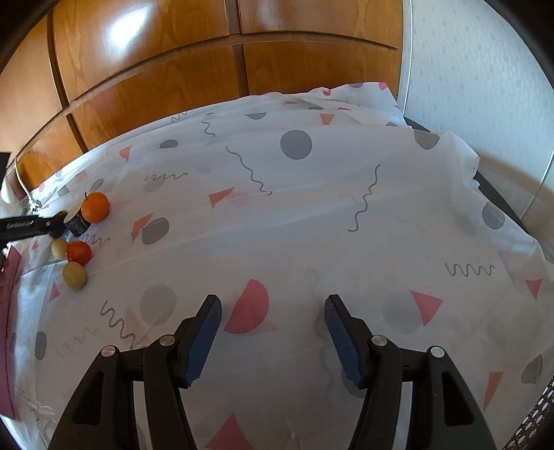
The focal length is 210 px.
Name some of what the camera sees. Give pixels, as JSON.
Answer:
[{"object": "red fruit", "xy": [79, 251]}, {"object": "white wall", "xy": [477, 69]}, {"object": "dark fruit", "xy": [78, 223]}]

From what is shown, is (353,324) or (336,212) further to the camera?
(336,212)

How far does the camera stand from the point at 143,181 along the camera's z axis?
0.237 meters

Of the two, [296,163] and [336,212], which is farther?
[296,163]

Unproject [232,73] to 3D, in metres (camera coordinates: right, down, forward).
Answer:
(-0.075, -0.320, 0.308)

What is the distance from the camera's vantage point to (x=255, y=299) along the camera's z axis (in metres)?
0.128

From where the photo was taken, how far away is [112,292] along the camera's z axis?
13.6 cm

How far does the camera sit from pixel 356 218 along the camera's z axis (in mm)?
162

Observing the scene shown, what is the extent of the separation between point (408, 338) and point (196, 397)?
5.05 inches

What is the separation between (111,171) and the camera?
25.3cm

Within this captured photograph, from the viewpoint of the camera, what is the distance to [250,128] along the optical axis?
10.19 inches

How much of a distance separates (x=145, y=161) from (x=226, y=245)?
8.59 inches

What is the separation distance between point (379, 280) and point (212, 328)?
0.107 meters

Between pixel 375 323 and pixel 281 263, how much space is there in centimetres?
7.3

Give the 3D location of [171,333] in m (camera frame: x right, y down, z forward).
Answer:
(-0.064, 0.058, 0.115)

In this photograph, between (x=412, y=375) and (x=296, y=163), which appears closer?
(x=412, y=375)

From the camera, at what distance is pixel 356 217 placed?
16.3cm

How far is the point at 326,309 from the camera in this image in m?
0.113
